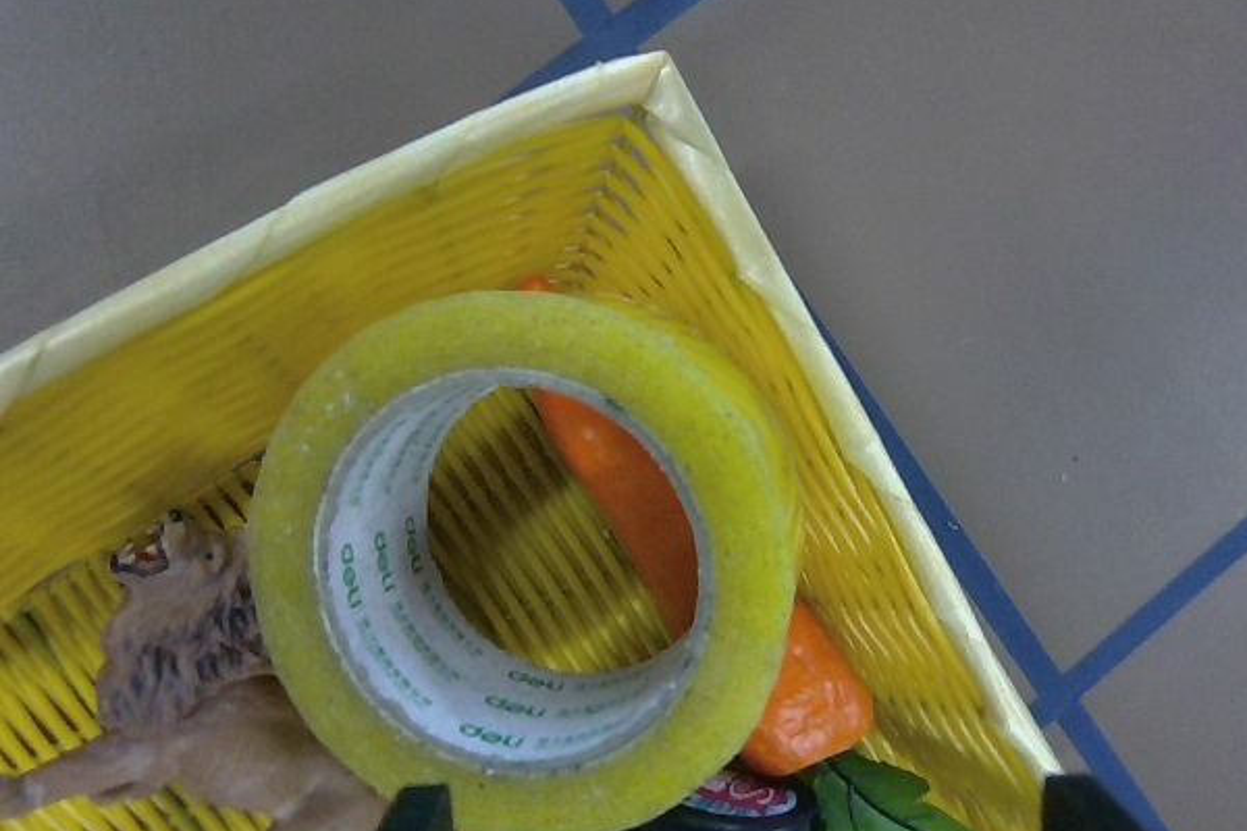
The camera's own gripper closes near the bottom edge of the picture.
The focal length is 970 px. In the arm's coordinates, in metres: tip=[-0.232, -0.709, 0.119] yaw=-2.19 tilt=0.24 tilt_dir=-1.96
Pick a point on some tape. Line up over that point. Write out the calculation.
Tape: at (547, 755)
Spot straight below the gripper: (704, 753)
Error right in the picture: about -0.028 m
Error up in the picture: about -0.003 m
Picture right, in the arm's axes = (cos(yaw), sin(yaw)) = (cos(-2.19), sin(-2.19)) = (-0.580, -0.814)
Picture up, in the arm's axes = (-sin(yaw), cos(yaw)) = (0.814, -0.580)
Move = error right * picture right + error up * picture up = -0.028 * (-0.580, -0.814) + (-0.003) * (0.814, -0.580) = (0.014, 0.025) m
New position = tip + move = (-0.232, -0.709) + (0.014, 0.025) = (-0.218, -0.684) m
Length of the move = sqrt(0.014^2 + 0.025^2) = 0.029 m
Lined up to begin with (within 0.02 m)? 0.029 >= 0.02, so no
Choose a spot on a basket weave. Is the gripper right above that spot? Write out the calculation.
Basket weave: at (593, 183)
Spot straight below the gripper: (704, 753)
Error right in the picture: about -0.013 m
Error up in the picture: about 0.116 m
Picture right, in the arm's axes = (cos(yaw), sin(yaw)) = (cos(-2.19), sin(-2.19)) = (-0.580, -0.814)
Picture up, in the arm's axes = (-sin(yaw), cos(yaw)) = (0.814, -0.580)
Move = error right * picture right + error up * picture up = -0.013 * (-0.580, -0.814) + 0.116 * (0.814, -0.580) = (0.102, -0.057) m
New position = tip + move = (-0.232, -0.709) + (0.102, -0.057) = (-0.130, -0.766) m
Length of the move = sqrt(0.102^2 + (-0.057)^2) = 0.117 m
Lined up (within 0.02 m)? 0.117 >= 0.02, so no
